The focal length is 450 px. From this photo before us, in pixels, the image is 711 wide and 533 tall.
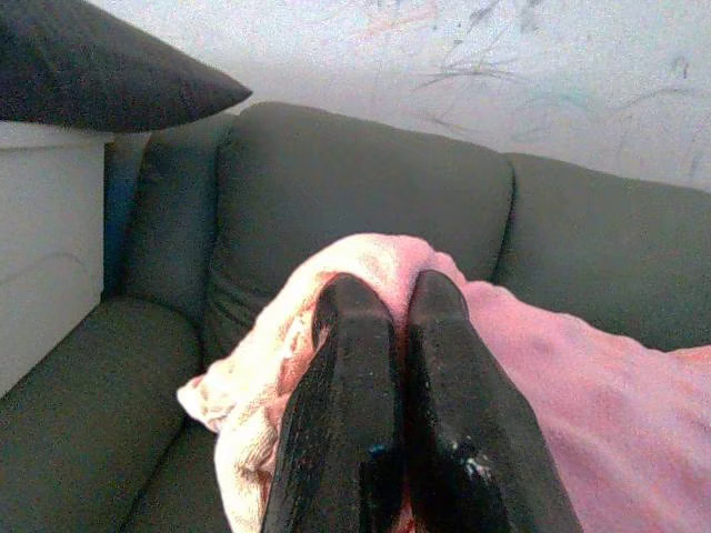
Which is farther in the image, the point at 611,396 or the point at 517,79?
the point at 517,79

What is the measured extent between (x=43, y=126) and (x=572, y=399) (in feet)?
1.989

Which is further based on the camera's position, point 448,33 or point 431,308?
point 448,33

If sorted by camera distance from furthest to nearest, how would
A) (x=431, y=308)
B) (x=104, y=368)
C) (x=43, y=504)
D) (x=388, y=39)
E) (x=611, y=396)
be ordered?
1. (x=388, y=39)
2. (x=104, y=368)
3. (x=43, y=504)
4. (x=611, y=396)
5. (x=431, y=308)

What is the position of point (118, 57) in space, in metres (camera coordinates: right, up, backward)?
(-0.284, 0.245, -0.525)

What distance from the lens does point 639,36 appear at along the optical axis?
3.206ft

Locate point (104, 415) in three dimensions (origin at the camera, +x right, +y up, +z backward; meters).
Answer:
(-0.316, -0.186, -0.554)

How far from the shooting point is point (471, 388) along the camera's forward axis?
0.062m

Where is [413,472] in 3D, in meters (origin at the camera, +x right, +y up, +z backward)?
(0.007, -0.029, -0.063)

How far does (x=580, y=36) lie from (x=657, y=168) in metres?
0.366

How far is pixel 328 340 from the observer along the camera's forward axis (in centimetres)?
7.2

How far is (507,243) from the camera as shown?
0.864m

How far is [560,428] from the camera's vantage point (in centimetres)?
9.4

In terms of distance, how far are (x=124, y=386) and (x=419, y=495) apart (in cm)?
65.1

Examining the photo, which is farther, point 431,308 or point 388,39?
point 388,39

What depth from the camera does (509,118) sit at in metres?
1.025

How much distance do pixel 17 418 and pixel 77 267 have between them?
23.4 cm

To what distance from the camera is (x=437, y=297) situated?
88 mm

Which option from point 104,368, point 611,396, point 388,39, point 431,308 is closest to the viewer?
point 431,308

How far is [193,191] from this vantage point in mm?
808

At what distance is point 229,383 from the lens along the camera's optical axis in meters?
0.145

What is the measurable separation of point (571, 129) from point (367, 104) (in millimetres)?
476

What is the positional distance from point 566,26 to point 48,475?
3.845 ft
